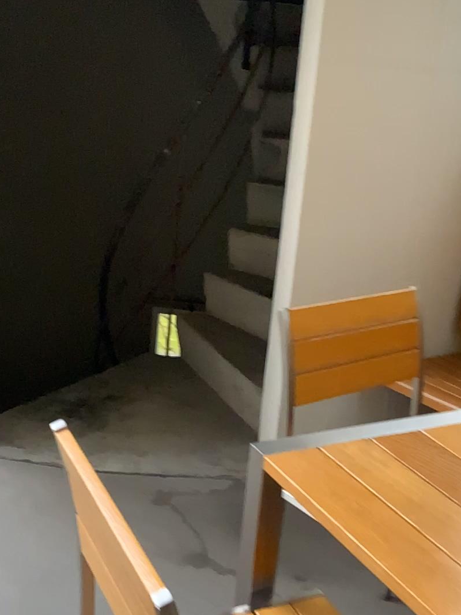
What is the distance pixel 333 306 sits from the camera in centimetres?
216

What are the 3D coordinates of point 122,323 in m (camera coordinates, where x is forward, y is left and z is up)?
(4.02, 0.47, -0.07)

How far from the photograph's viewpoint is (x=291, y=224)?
2.73 meters

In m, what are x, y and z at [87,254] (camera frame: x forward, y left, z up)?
(3.90, 0.61, 0.23)

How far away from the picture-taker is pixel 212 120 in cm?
410

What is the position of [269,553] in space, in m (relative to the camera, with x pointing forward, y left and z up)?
(1.67, -0.07, -0.44)

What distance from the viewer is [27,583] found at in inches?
92.7

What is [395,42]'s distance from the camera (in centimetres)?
268

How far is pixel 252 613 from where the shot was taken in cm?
164

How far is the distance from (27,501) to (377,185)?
1418 mm

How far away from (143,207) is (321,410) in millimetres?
1870

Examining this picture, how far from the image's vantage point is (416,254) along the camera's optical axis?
9.81 ft

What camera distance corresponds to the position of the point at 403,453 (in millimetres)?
1640

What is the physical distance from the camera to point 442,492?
1512mm
